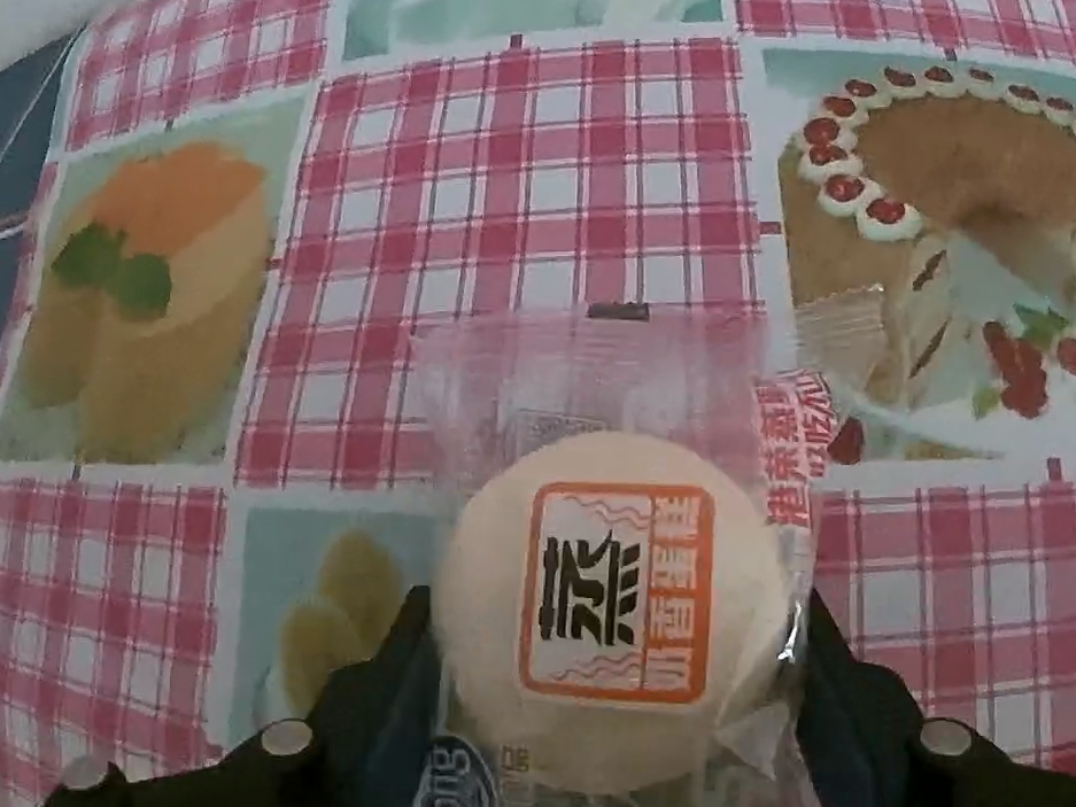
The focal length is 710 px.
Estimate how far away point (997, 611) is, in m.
0.121
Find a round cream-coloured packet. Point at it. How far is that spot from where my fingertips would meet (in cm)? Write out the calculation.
Where the fingertips would meet: at (606, 606), depth ≈ 13.1 cm
Round cream-coloured packet: at (608, 589), depth ≈ 9.2 cm
Forward = object depth - fingertip depth = 9.2 - 13.1 = -3.9 cm
Right of the fingertips ≈ 0.0 cm
Down from the fingertips ≈ -1.3 cm
Distance = sqrt(forward^2 + right^2 + down^2) = sqrt((-3.9)^2 + 0.0^2 + (-1.3)^2) = 4.1 cm
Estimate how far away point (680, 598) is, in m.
0.091
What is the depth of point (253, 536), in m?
0.146
